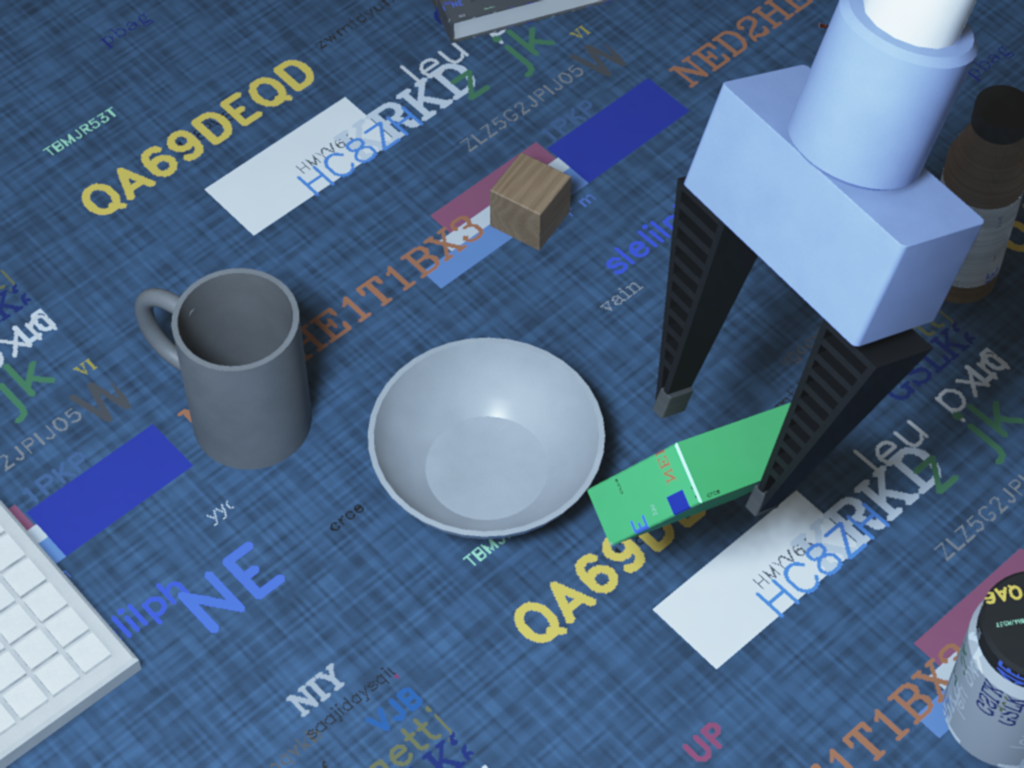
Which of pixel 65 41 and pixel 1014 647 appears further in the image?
pixel 65 41

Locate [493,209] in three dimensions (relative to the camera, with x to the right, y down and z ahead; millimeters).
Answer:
(-11, -100, 1268)

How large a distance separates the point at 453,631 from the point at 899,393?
11.22 inches

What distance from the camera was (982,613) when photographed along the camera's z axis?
40.60 inches

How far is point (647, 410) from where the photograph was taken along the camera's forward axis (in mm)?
1211

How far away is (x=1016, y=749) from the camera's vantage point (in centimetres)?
106.8

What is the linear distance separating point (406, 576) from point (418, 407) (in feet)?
0.316

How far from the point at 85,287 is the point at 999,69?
1.858 ft

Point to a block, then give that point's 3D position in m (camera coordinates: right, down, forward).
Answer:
[530,201], at (0.010, -0.103, 1.250)

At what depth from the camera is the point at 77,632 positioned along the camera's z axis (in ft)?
3.654

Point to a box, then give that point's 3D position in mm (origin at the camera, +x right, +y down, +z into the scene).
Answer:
[687, 477], at (79, 42, 998)

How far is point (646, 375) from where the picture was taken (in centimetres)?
122.4

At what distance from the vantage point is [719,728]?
3.621 feet

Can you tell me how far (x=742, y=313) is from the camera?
1248 mm

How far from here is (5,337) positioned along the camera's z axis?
1.237 meters

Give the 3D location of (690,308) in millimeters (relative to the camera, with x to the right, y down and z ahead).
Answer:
(82, -35, 1014)

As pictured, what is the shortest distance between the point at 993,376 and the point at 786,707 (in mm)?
240

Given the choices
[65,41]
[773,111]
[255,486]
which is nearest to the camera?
[773,111]

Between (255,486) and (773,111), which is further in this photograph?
(255,486)
